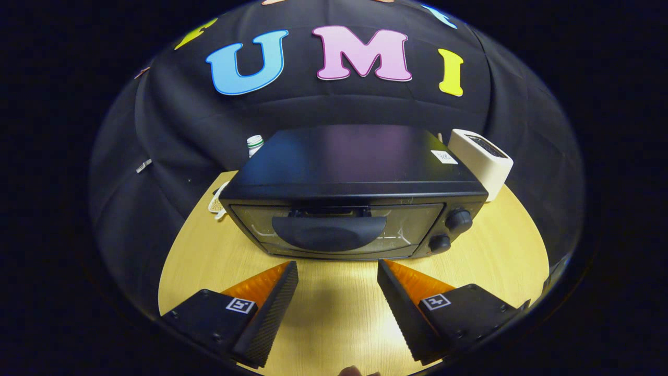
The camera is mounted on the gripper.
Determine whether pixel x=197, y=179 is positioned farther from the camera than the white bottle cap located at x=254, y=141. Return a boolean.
True
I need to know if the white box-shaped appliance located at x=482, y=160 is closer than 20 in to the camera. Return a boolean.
True
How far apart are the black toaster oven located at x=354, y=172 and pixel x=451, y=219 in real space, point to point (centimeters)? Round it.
13 cm.
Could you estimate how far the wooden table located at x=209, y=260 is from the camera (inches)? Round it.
11 in.
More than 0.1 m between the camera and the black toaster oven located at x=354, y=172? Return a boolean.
True
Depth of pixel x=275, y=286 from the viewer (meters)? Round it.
0.10 m.
